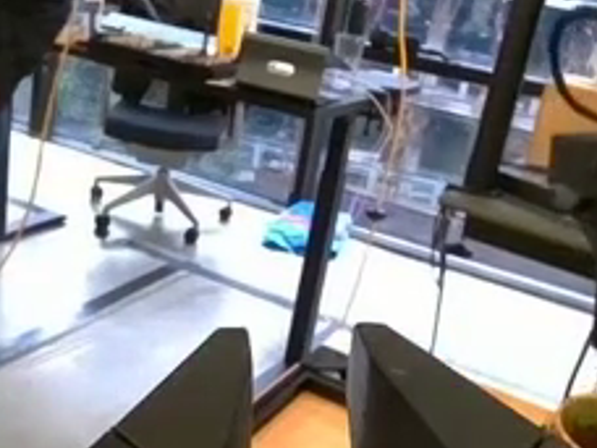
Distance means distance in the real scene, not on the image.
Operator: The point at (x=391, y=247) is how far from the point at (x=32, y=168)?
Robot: About 1.761 m.
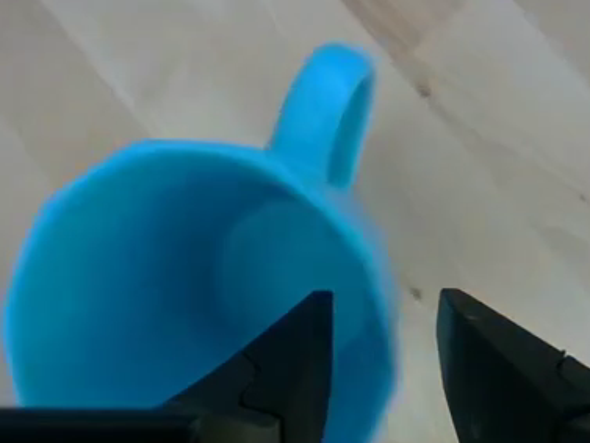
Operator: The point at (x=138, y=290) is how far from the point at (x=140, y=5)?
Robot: About 0.128 m.
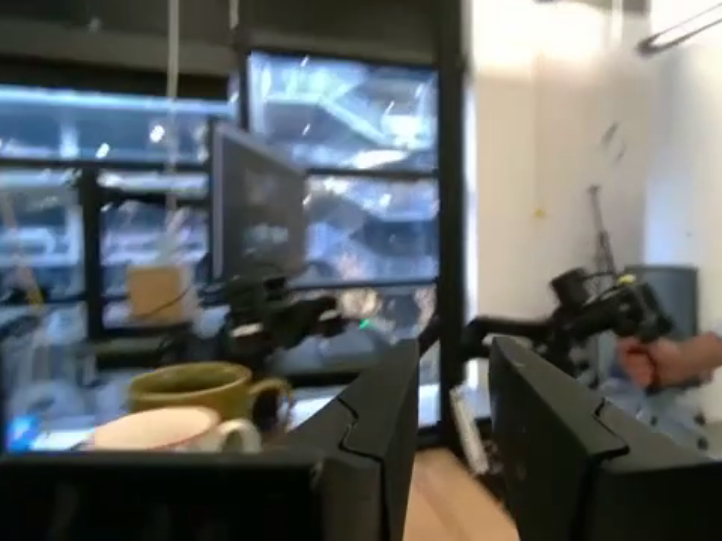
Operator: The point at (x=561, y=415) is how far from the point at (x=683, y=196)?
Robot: About 3.314 m.
